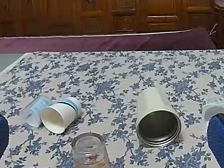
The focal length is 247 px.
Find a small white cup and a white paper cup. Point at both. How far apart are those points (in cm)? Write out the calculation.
Small white cup: pixel (214, 105), depth ≈ 48.8 cm
White paper cup: pixel (60, 115), depth ≈ 52.3 cm
Gap across the image ≈ 33.6 cm
Depth gap = 52.3 - 48.8 = 3.5 cm
Total distance = √(gap across the image² + depth gap²) = √(33.6² + 3.5²) = 33.8 cm
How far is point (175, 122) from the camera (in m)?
0.48
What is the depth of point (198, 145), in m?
0.46
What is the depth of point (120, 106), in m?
0.63
